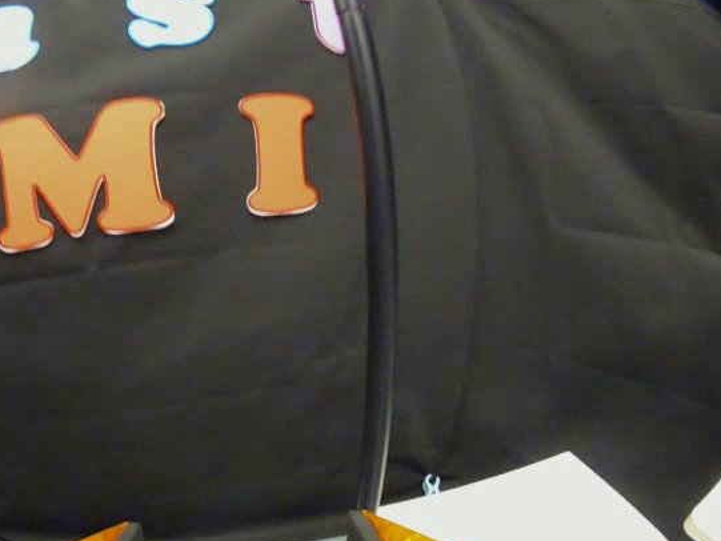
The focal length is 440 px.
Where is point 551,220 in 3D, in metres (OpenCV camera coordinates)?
(0.529, -0.171, 1.086)

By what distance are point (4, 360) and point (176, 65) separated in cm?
84.6

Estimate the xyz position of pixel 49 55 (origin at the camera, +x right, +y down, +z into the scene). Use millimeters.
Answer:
(-580, -571, 623)

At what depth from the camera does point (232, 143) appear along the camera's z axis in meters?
0.849

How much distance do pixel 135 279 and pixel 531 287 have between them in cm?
102.0

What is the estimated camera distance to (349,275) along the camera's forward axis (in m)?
1.030

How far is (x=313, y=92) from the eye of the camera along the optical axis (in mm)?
908

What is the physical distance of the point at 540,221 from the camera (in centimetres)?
110.4

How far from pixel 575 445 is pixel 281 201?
4.145 feet

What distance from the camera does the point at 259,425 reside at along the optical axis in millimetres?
1019

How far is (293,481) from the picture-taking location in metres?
1.121

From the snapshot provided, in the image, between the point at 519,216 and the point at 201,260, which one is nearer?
the point at 201,260

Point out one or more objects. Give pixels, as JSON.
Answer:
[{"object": "white cabinet", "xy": [536, 523]}, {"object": "black rack post", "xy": [380, 295]}]

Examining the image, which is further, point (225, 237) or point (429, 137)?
point (429, 137)

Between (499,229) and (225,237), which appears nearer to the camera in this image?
(225,237)

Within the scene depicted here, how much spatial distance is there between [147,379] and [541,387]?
114.1cm

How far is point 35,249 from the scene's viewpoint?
684 millimetres

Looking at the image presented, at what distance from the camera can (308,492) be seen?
1160mm
